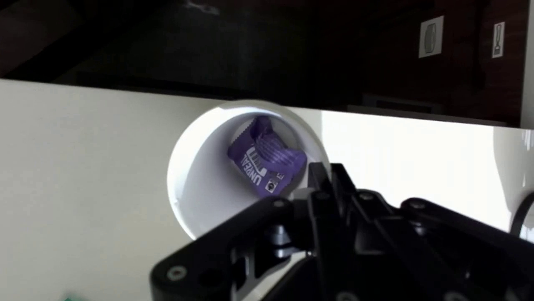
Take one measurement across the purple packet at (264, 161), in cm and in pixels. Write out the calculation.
True size ≈ 3.9 cm
Opposite edges: (248, 179), (284, 142)
Apparent size = √((284 - 248)² + (179 - 142)²) = 52 px
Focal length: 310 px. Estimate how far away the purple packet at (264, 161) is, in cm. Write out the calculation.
Depth = focal length · true size / apparent size = 310 · 3.9 / 52 = 23.2 cm
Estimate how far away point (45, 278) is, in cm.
23.4
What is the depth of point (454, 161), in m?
0.460
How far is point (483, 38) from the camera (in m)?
0.642
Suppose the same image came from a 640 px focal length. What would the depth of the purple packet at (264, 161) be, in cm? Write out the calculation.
Depth = focal length · true size / apparent size = 640 · 3.9 / 52 = 48.0 cm
